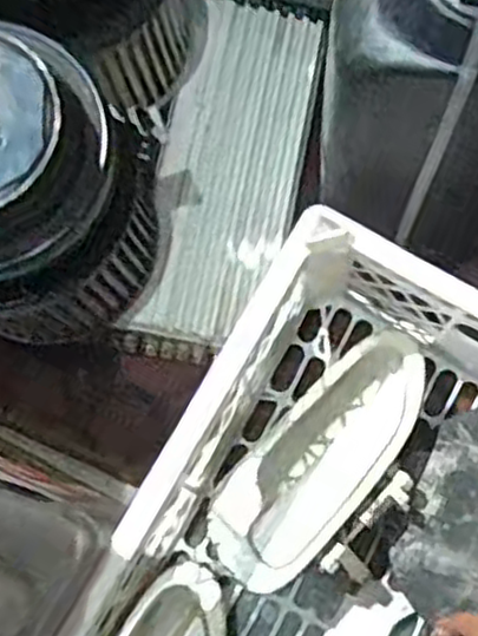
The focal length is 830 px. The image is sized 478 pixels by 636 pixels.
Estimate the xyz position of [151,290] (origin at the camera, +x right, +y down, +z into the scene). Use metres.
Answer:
(-0.059, -0.018, 0.576)

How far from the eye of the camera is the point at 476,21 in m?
0.34

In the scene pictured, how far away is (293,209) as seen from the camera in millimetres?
567

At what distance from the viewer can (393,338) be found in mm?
567

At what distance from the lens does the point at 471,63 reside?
356 mm

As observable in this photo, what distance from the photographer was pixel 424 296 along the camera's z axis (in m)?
0.50

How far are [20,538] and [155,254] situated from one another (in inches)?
9.74

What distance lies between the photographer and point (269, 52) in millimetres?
626

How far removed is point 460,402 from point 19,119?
14.03 inches

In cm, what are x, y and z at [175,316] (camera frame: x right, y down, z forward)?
(-4.3, -0.1, 57.5)

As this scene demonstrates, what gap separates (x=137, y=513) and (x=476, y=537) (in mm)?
232

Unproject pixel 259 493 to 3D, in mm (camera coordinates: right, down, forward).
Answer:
(14, 116, 542)

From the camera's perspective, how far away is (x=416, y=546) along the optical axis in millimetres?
552

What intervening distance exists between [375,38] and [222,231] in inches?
9.31

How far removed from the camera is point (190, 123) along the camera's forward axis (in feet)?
1.97

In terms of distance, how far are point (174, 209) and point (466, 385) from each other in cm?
24.3

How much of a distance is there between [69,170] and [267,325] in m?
0.15

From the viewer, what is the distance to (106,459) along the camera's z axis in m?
0.60
